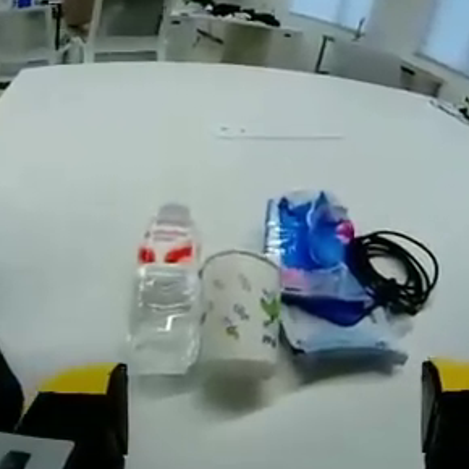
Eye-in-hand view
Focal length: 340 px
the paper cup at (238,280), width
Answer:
That'd be about 0.054 metres.
